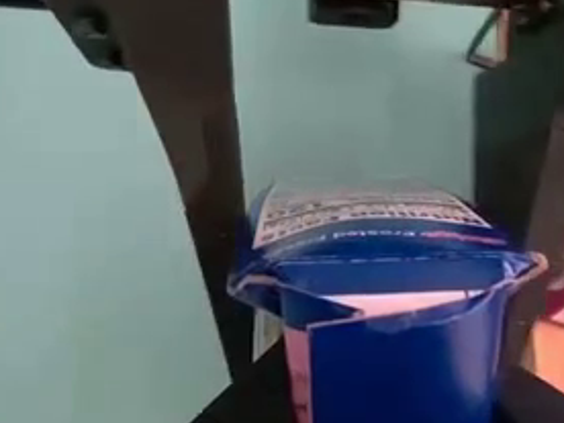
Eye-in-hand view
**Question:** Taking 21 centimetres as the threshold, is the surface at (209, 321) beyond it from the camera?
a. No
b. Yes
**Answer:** b

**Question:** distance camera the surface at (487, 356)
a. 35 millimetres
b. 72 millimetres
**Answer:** b

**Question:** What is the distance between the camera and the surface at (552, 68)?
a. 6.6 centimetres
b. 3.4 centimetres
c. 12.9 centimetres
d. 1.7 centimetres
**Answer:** c

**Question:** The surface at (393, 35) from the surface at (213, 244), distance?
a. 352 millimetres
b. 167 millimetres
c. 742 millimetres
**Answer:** a

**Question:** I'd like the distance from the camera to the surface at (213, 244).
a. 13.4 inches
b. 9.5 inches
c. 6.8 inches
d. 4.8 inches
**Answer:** d

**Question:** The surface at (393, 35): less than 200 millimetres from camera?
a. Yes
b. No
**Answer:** b

